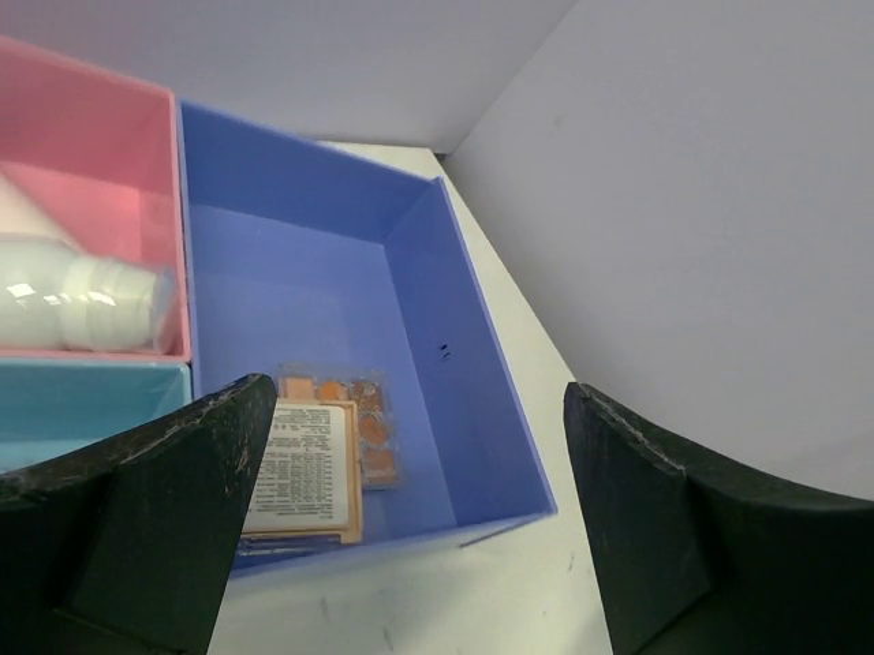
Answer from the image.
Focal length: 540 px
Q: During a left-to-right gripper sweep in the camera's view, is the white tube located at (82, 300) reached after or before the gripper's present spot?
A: Before.
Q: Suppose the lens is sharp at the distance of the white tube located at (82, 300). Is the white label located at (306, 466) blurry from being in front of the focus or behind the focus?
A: Behind the focus.
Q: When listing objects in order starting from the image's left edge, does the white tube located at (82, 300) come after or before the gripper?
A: Before.
